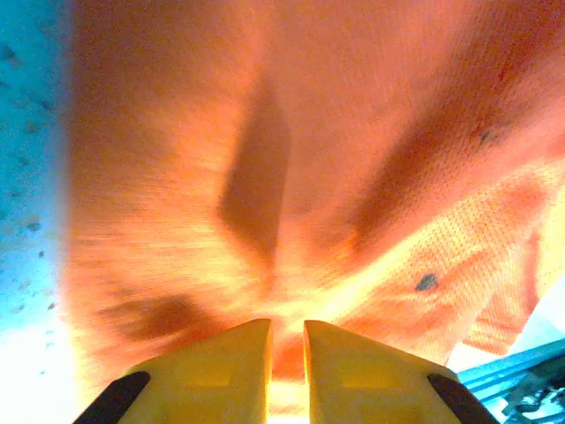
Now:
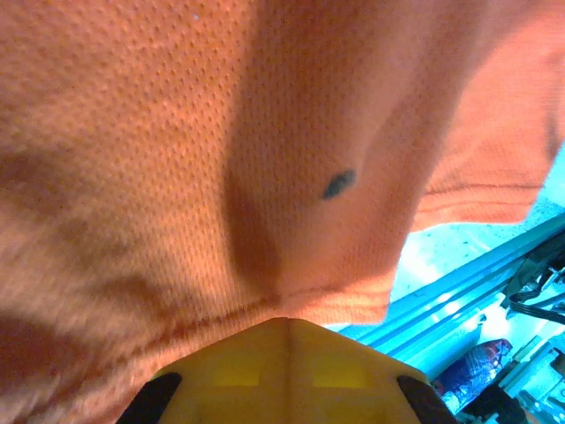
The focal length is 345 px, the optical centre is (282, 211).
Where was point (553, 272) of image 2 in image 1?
[550, 390]
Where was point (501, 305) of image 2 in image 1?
[503, 411]
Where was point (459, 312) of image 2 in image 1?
hidden
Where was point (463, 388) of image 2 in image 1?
out of view
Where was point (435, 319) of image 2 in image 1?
hidden
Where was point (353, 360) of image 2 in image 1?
on the gripper
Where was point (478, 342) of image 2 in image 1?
out of view
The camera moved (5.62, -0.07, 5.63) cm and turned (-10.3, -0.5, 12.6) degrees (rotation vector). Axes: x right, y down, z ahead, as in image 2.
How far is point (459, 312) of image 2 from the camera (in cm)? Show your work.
In image 1: hidden, so can't triangulate
Depth ~ 25.9 cm
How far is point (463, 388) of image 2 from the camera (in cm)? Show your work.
In image 1: out of view, so can't triangulate
Depth ~ 33.7 cm
